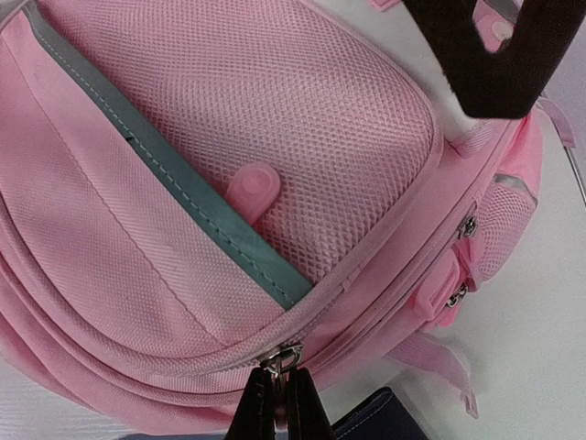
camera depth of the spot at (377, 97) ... 4in
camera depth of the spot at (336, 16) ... 4in
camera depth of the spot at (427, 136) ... 4in
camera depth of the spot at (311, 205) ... 4in
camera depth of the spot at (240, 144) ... 4in
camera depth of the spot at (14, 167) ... 4in
